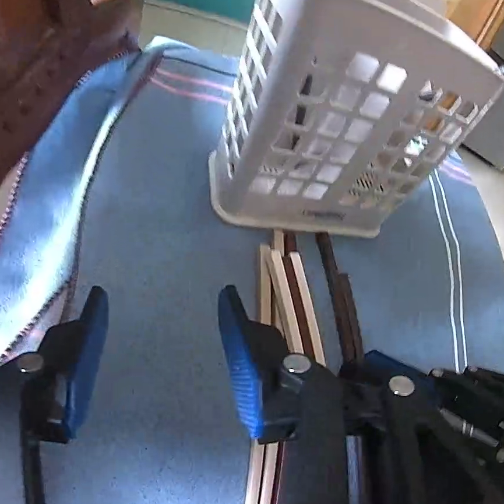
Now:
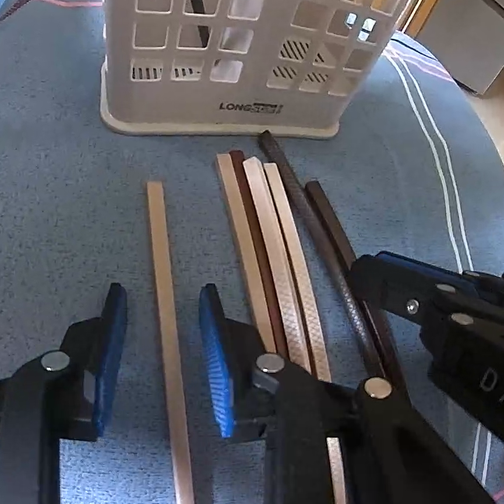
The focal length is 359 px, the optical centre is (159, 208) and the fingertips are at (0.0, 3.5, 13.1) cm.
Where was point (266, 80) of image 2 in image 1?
[339, 199]
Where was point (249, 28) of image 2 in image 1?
[340, 167]
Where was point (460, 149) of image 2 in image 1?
[469, 248]
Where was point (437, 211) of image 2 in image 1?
[443, 299]
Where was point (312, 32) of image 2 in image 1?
[380, 171]
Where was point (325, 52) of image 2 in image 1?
[385, 184]
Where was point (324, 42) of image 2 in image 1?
[386, 177]
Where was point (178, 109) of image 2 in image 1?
[272, 211]
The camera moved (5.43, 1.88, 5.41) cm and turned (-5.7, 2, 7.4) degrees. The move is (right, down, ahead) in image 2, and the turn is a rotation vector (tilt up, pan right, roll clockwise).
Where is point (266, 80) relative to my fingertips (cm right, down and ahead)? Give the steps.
Match in image 1: (339, 199)
Lens distortion: too large to triangulate
Depth by eye ≈ 15.4 cm
Right of the camera ≈ 5.0 cm
Down from the camera ≈ -5.9 cm
Offset = (right, down, depth) - fingertips = (5.0, -5.9, 15.4) - (0.0, 3.5, 13.1) = (5.0, -9.4, 2.3) cm
Would closing now pinch that exact spot? no
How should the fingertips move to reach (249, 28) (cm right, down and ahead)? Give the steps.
Match in image 1: (340, 167)
Lens distortion: too large to triangulate
Depth by eye ≈ 12.9 cm
Right of the camera ≈ 3.6 cm
Down from the camera ≈ -7.3 cm
Offset = (right, down, depth) - fingertips = (3.6, -7.3, 12.9) - (0.0, 3.5, 13.1) = (3.6, -10.8, -0.2) cm
Would closing now pinch that exact spot? no
